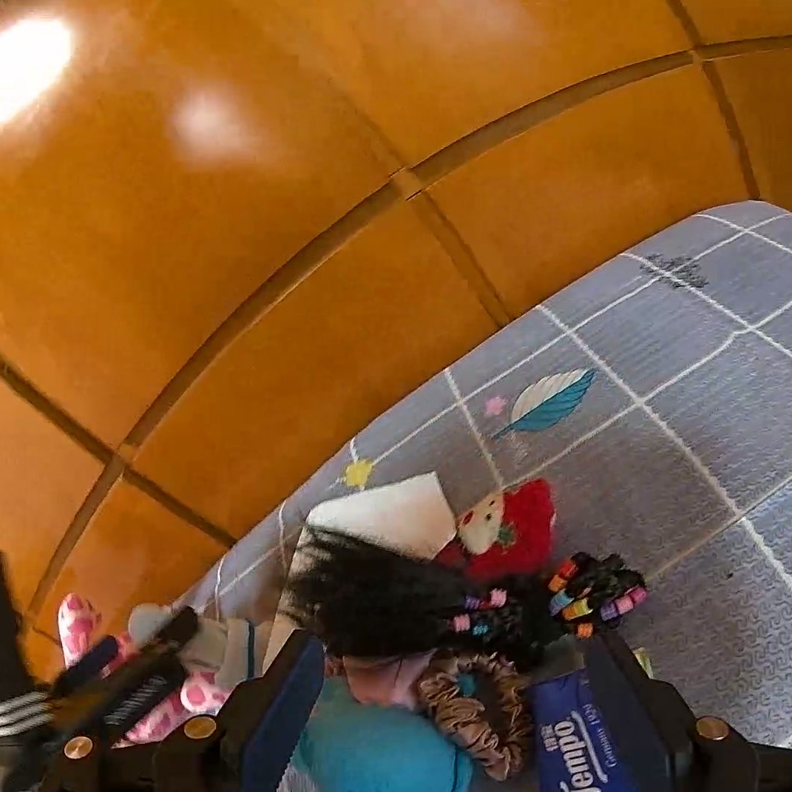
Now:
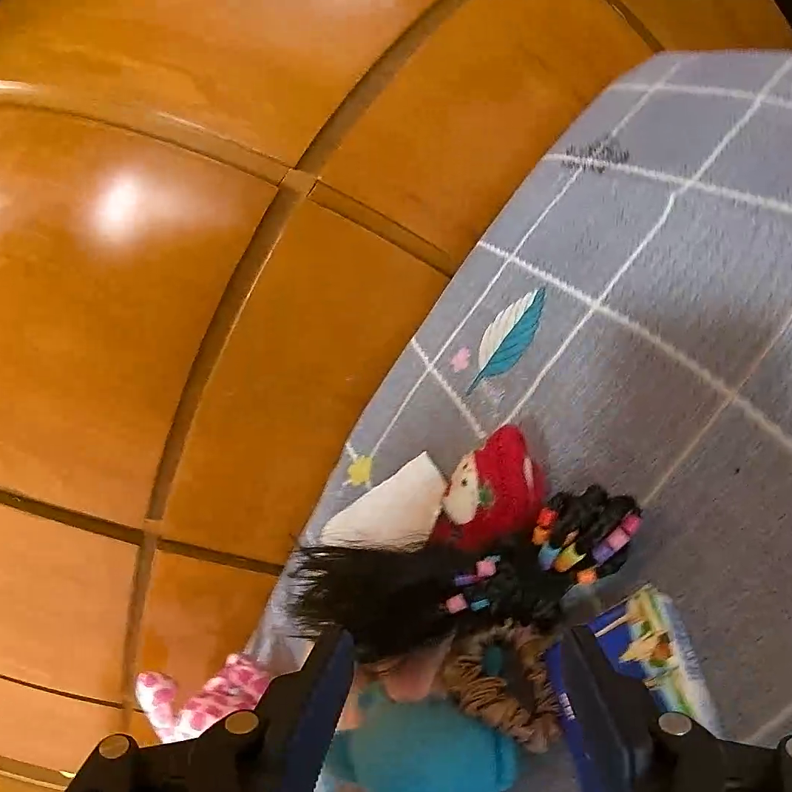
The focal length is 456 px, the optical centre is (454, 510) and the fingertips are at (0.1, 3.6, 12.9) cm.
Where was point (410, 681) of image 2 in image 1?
[380, 686]
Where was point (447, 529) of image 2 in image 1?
[457, 554]
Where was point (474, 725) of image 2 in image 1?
[439, 741]
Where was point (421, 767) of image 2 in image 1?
[375, 771]
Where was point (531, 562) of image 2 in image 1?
[542, 604]
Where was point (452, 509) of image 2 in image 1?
[468, 537]
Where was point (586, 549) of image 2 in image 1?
[596, 606]
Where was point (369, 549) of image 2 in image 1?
[382, 548]
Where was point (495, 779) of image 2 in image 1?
out of view
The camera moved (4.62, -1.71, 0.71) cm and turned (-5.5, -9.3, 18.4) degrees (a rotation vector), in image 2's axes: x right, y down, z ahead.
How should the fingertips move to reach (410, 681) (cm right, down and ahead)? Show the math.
Same point in image 1: (380, 686)
Lens distortion: small
With the camera's turn undone = (380, 686) rotated by (5.5, 9.3, -18.4) degrees = (505, 640)
Shift in x = 505 - 410 = 95 px
Pixels from centre = 505 - 454 = 51 px
Depth = (focal length · move right - pixels from centre · move ahead) / shift = (456 · 4.62 - 51 · 0.71) / 95 = (2106.72 - 36.21) / 95 = 2070.51 / 95 = 21.8 cm
Right of the camera ≈ -2.2 cm
Down from the camera ≈ 8.6 cm
From the fingertips = (right, down, depth) - fingertips = (-2.2, 8.6, 21.8) - (0.1, 3.6, 12.9) = (-2.3, 5.0, 8.9) cm
Between the fingers? no
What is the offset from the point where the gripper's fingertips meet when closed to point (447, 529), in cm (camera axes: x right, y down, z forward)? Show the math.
Same point in image 1: (457, 554)
Lens distortion: small
With the camera's turn undone = (457, 554) rotated by (5.5, 9.3, -18.4) degrees = (537, 496)
Shift in x = 537 - 447 = 90 px
Pixels from centre = 537 - 454 = 83 px
Depth = (focal length · move right - pixels from centre · move ahead) / shift = (456 · 4.62 - 83 · 0.71) / 90 = (2106.72 - 58.93) / 90 = 2047.79 / 90 = 22.8 cm
Right of the camera = (x - centre x) · depth / focal length = (447 - 454) · 22.8 / 456 = -0.3 cm
Down from the camera = (y - centre y) · depth / focal length = (529 - 510) · 22.8 / 456 = 0.9 cm
From the fingertips = (right, down, depth) - fingertips = (-0.3, 0.9, 22.8) - (0.1, 3.6, 12.9) = (-0.4, -2.7, 9.9) cm
Between the fingers? no
